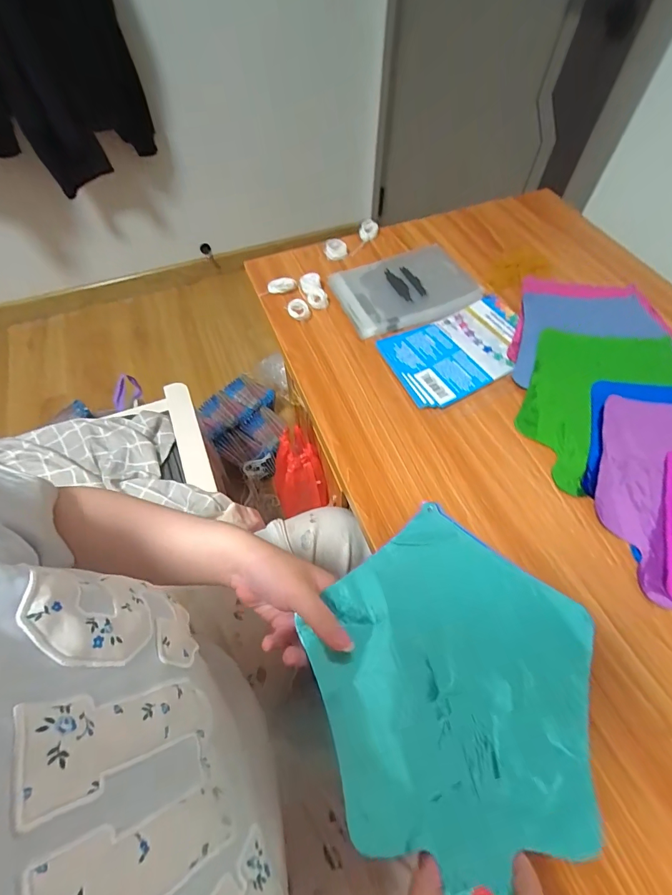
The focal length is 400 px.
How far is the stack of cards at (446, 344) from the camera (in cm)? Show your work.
Edge pixels: (390, 369), (517, 315)
Real size ≈ 17.3 cm
Apparent size = √((517 − 390)² + (369 − 315)²) = 138 px
Depth = focal length × real size / apparent size = 400 × 17.3 / 138 = 50.1 cm
